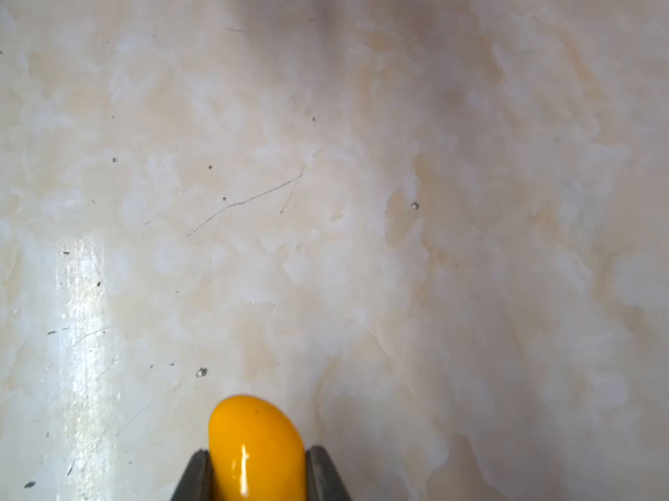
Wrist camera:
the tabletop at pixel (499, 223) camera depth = 21 cm
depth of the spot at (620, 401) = 19 cm
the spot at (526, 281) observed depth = 20 cm
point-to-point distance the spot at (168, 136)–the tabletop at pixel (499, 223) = 17 cm
